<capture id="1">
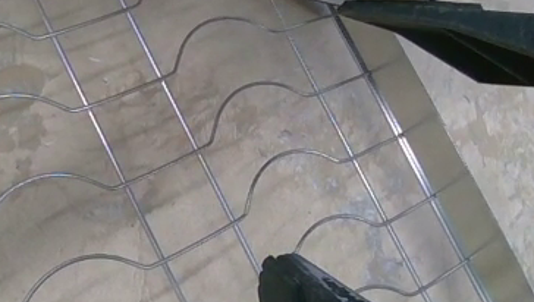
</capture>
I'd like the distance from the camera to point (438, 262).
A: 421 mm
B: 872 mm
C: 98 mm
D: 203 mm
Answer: A
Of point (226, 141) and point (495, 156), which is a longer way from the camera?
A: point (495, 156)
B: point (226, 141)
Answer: A
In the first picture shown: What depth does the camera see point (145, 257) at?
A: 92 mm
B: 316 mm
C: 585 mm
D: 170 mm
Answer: B
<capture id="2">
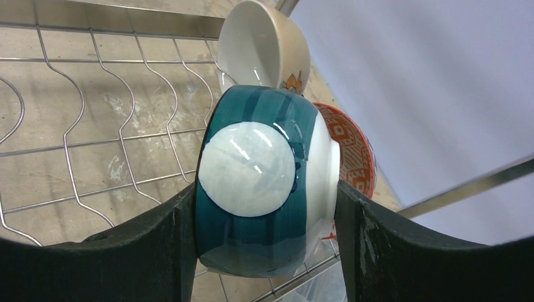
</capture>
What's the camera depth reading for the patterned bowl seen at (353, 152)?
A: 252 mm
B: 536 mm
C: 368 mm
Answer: A
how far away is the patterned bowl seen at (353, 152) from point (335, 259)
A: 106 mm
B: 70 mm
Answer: A
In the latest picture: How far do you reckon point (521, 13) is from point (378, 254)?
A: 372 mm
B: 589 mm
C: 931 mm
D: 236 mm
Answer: A
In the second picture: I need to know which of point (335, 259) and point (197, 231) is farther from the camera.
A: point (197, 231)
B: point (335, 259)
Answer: B
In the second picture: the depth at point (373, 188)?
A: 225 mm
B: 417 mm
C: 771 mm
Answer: A
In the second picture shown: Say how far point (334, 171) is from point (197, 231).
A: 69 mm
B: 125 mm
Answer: A
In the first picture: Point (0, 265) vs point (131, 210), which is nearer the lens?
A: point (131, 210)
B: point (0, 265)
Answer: B
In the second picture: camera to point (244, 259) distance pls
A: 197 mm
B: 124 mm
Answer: B
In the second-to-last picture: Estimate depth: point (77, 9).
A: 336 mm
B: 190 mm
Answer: A
